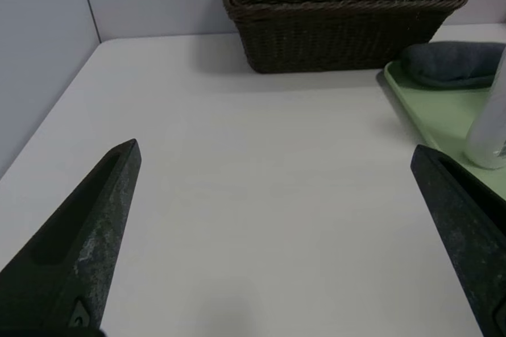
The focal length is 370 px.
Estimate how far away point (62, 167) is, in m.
0.37
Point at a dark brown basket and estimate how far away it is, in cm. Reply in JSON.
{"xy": [327, 15], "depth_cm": 41.8}
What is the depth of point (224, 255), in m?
0.28
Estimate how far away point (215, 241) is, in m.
0.29
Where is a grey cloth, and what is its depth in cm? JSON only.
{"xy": [445, 64], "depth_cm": 42.7}
